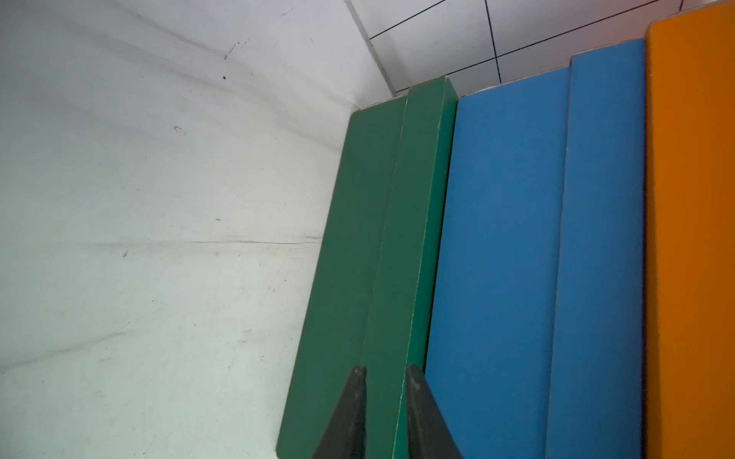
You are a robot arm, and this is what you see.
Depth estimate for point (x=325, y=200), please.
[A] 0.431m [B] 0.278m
[B]
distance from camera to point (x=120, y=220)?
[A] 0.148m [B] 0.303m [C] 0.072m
[A]
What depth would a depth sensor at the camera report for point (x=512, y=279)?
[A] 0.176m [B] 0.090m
[A]
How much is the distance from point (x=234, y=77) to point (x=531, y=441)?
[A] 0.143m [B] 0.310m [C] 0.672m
[B]
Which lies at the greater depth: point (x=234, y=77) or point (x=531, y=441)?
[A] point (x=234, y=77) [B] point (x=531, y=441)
[A]
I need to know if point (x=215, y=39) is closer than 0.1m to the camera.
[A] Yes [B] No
[B]
